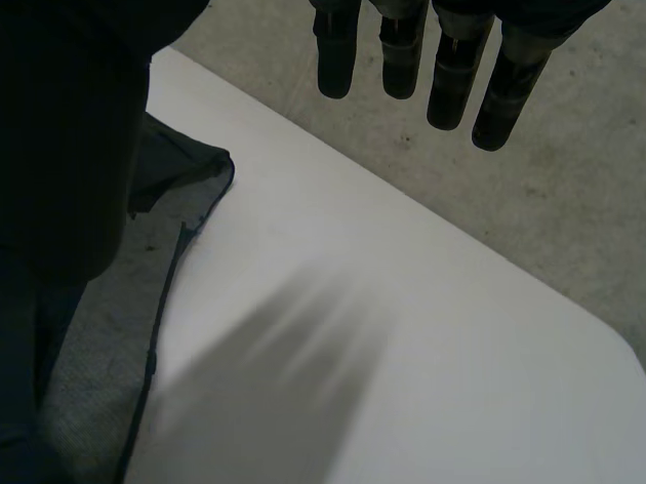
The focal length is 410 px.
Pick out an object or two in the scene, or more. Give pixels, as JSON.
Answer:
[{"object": "shorts", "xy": [88, 397]}]

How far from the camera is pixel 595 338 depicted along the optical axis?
0.53m

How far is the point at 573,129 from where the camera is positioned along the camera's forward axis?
0.56 meters

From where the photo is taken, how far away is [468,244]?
60.5 cm

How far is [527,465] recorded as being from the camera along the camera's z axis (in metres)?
0.28

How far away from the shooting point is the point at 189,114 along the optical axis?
57.5 cm

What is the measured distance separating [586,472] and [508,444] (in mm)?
75

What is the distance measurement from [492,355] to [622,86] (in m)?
0.41

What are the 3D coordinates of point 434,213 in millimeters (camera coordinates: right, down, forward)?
(177, -45, 646)

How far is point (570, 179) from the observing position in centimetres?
57.6

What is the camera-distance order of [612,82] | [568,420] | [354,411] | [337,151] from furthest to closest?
[337,151]
[612,82]
[568,420]
[354,411]

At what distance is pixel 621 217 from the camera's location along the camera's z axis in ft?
1.86

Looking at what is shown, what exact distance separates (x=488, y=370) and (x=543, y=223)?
0.35m

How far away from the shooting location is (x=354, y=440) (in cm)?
23.6

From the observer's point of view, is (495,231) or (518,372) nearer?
(518,372)

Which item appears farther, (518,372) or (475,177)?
(475,177)

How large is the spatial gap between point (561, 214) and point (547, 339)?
0.757 ft

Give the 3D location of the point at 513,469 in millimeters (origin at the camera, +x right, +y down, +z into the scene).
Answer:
(130, 155, 275)
